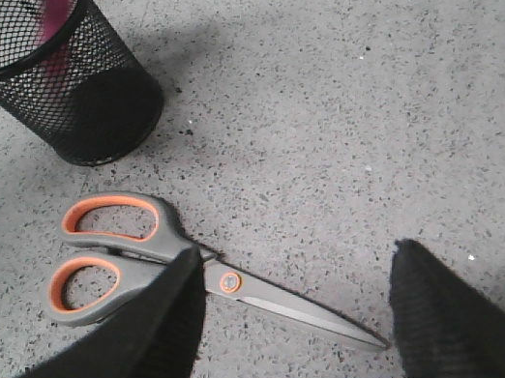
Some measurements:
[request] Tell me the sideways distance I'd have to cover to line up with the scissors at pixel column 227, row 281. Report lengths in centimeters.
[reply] Estimate: 3.7 centimeters to the left.
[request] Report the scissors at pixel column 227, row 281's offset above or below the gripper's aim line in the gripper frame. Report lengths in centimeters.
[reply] It's 7.6 centimeters down in the gripper's frame.
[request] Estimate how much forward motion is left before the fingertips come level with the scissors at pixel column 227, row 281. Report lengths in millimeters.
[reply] About 105 millimeters along the axis.
